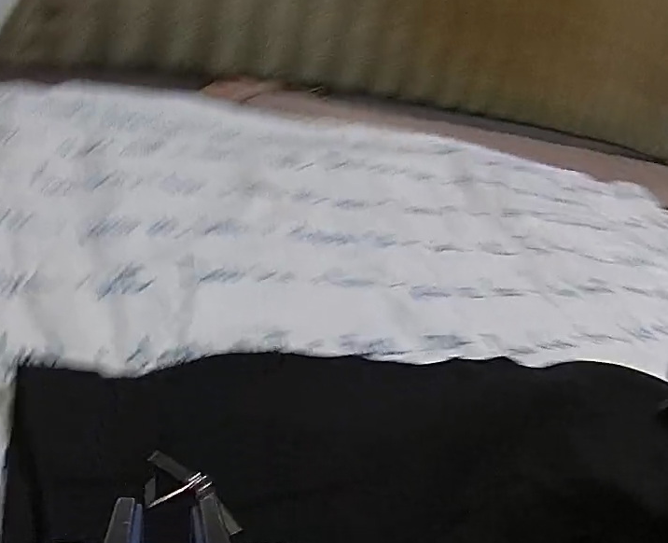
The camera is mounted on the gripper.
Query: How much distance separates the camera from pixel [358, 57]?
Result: 117.1 centimeters
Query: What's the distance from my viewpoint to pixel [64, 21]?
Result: 88.2 centimeters
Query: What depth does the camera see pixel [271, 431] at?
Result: 29.5 centimeters
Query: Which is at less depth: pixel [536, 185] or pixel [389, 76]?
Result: Pixel [536, 185]
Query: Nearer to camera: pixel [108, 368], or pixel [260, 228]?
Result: Pixel [108, 368]
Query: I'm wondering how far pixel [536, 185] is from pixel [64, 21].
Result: 66.0 centimeters
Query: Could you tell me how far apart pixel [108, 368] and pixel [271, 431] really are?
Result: 8.2 centimeters
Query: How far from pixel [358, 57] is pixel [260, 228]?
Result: 77.4 centimeters
